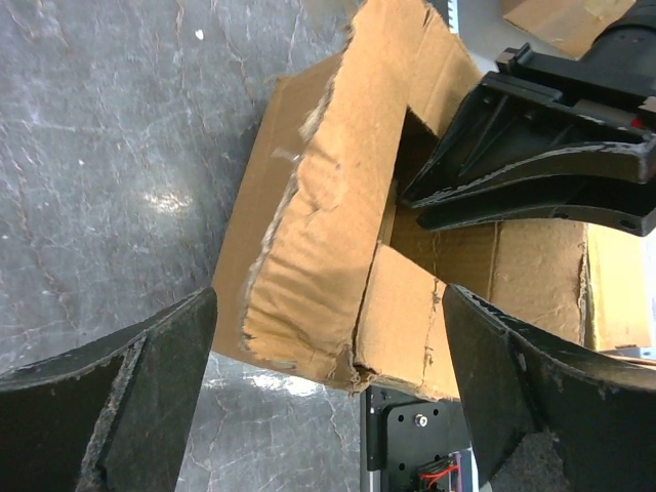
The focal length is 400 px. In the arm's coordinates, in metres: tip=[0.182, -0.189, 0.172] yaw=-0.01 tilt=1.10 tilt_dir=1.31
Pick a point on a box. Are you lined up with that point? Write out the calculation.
Box: at (329, 284)
Spot straight below the gripper: (322, 298)
Error right in the picture ~ 0.003 m
Error up in the picture ~ 0.006 m
Picture right, in the arm's axes = (cos(yaw), sin(yaw)) = (cos(-0.01), sin(-0.01)) = (1.000, -0.010)
Picture up, in the arm's axes = (-sin(yaw), cos(yaw)) = (0.010, 1.000)
Move = error right * picture right + error up * picture up = 0.003 * (1.000, -0.010) + 0.006 * (0.010, 1.000) = (0.003, 0.006) m
New position = tip + move = (0.182, -0.189) + (0.003, 0.006) = (0.185, -0.183) m
Length of the move = sqrt(0.003**2 + 0.006**2) = 0.007 m
Lined up (within 0.02 m)? 0.007 < 0.02, so yes
